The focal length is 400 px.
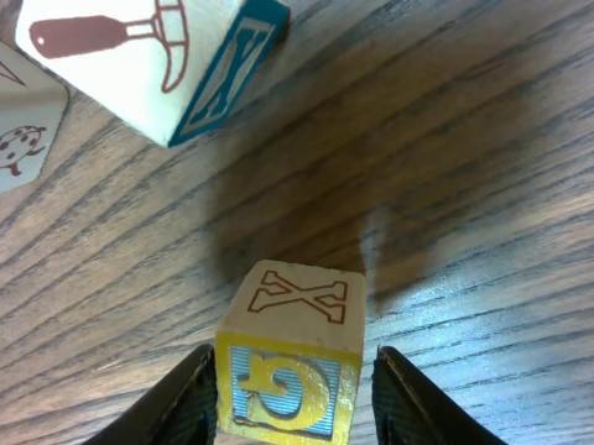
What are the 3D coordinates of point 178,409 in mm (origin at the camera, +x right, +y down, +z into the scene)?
(-20, 31, 66)

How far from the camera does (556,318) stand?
0.323 ft

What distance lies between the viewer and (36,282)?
124 millimetres

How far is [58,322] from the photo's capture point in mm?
129

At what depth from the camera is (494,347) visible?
0.344ft

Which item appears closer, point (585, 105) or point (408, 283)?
point (585, 105)

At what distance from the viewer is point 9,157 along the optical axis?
0.092 m

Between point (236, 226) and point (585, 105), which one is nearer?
point (585, 105)

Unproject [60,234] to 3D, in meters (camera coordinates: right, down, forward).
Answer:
(-0.069, 0.003, 0.115)

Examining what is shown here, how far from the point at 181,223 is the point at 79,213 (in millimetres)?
30

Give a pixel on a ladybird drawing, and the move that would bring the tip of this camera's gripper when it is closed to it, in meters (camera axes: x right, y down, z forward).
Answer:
(10,150), offset (-0.064, -0.051, -0.005)

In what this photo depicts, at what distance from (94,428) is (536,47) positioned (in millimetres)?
179

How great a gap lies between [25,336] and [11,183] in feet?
0.209

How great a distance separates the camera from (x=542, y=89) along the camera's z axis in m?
0.080

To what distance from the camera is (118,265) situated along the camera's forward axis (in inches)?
4.56

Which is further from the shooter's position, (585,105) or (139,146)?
(139,146)

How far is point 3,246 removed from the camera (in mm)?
121
